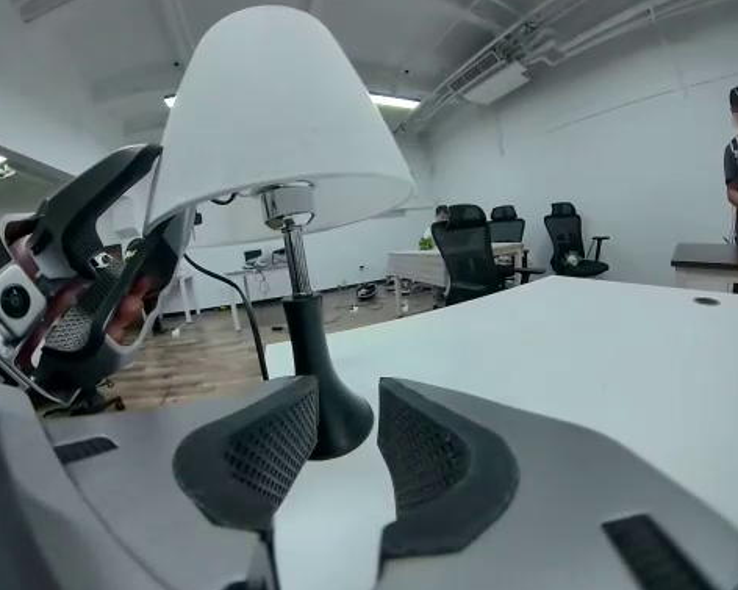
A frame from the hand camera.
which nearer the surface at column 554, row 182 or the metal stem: The metal stem.
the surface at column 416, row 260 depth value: 2.18 m.
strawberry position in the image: Not in this picture.
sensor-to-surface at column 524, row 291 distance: 0.63 m.
